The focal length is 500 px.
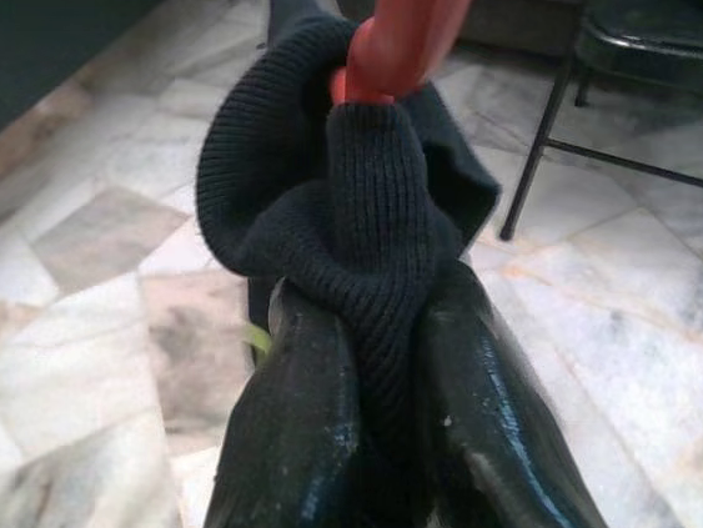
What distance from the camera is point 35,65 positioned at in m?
0.899

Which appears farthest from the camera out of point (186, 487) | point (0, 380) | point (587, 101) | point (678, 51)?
point (587, 101)

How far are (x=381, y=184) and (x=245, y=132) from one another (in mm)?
31

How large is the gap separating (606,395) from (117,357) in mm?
785

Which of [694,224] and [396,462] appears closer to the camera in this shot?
[396,462]

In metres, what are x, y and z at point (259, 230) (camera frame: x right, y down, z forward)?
(-0.016, -0.006, 0.084)

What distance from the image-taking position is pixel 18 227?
3.451ft

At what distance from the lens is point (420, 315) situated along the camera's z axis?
0.233ft

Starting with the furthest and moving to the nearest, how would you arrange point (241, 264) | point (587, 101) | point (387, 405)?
point (587, 101), point (241, 264), point (387, 405)

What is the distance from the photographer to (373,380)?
68 mm

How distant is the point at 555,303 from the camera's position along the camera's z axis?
83.6 centimetres

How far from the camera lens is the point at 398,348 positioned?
6.8 cm

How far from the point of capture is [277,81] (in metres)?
0.085

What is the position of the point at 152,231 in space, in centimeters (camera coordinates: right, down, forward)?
(-40.3, -6.5, 100.3)

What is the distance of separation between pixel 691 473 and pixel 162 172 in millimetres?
1088

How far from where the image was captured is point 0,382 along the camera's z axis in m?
0.836

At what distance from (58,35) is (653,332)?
116.1 cm

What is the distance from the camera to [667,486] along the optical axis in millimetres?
673

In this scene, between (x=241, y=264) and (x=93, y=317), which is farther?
(x=93, y=317)

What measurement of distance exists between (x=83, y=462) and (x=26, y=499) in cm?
8.9

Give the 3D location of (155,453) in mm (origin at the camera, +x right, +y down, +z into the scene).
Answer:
(-298, 289, 744)

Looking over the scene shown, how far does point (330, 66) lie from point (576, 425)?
76.7 cm

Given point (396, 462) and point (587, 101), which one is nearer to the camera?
point (396, 462)
